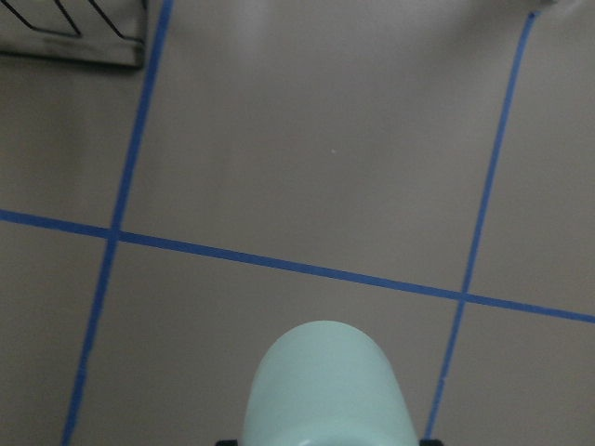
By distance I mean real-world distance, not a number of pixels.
Between the spot at pixel (459, 93) and the spot at pixel (369, 213), how far is it? Tell me briefly.
=> Estimated: 0.177 m.
From the camera's point of view, is the spot at pixel (235, 321) more than 0.2 m away?
=> Yes
What depth does the camera see the spot at pixel (15, 339) at? Tell me briefly.
=> I'd estimate 0.411 m.
Distance, the spot at pixel (235, 321) to the spot at pixel (15, 339)? Tell me briefly.
=> Around 0.210 m, point to point.
As seen in the photo, which lies farther from the camera: the spot at pixel (51, 242) or the spot at pixel (369, 213)? Tell me briefly.
=> My answer is the spot at pixel (369, 213).
What's the camera depth reading for the spot at pixel (459, 93)? Tell me briefly.
=> That's 0.501 m.
0.2 m: is the spot at pixel (343, 136) farther than that from the camera?
=> Yes
how far away is the spot at pixel (333, 83) from the camera in this shot
Tell me briefly.
=> The camera is 0.465 m from the spot at pixel (333, 83).
